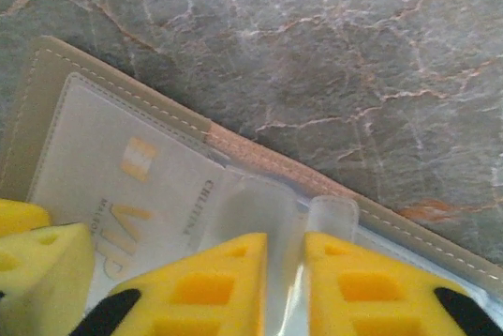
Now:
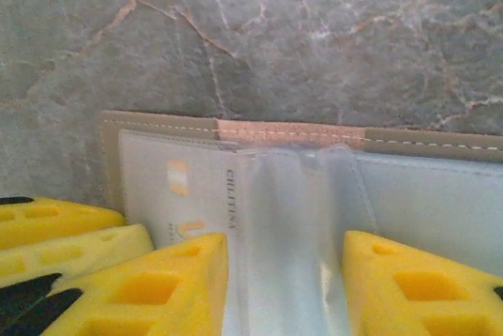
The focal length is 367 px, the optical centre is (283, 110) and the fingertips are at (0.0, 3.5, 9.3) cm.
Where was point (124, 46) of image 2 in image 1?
[22, 38]
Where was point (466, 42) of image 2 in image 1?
[380, 44]
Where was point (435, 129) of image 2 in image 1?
[355, 122]
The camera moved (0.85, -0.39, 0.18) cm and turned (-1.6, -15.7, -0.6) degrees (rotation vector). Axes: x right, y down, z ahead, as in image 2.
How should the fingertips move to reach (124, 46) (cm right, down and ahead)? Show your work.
In image 1: (22, 38)
Lens distortion: small
Corrected for the turn = (22, 38) rotated by (1.6, 15.7, 0.6) degrees = (151, 36)
Parallax in x = 151 - 124 = 27 px
Pixels from centre = 151 - 283 = -132 px
Depth = (focal length · move right - pixels from centre · move ahead) / parallax = (367 · 0.85 - (-132) · 0.18) / 27 = (311.95 - (-23.76)) / 27 = 335.71 / 27 = 12.4 cm
Right of the camera = (x - centre x) · depth / focal length = (124 - 283) · 12.4 / 367 = -5.4 cm
Down from the camera = (y - centre y) · depth / focal length = (46 - 110) · 12.4 / 367 = -2.2 cm
Offset = (right, down, depth) - fingertips = (-5.4, -2.2, 12.4) - (0.0, 3.5, 9.3) = (-5.4, -5.7, 3.1) cm
Would closing now pinch that exact spot? no
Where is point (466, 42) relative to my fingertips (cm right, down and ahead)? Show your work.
In image 1: (380, 44)
Lens distortion: small
Corrected for the turn = (380, 44) rotated by (1.6, 15.7, 0.6) degrees = (501, 26)
Parallax in x = 501 - 466 = 35 px
Pixels from centre = 501 - 283 = 218 px
Depth = (focal length · move right - pixels from centre · move ahead) / parallax = (367 · 0.85 - 218 · 0.18) / 35 = (311.95 - 39.24) / 35 = 272.71 / 35 = 7.8 cm
Right of the camera = (x - centre x) · depth / focal length = (466 - 283) · 7.8 / 367 = 3.9 cm
Down from the camera = (y - centre y) · depth / focal length = (42 - 110) · 7.8 / 367 = -1.4 cm
Offset = (right, down, depth) - fingertips = (3.9, -1.4, 7.8) - (0.0, 3.5, 9.3) = (3.9, -4.9, -1.5) cm
Would closing now pinch that exact spot? no
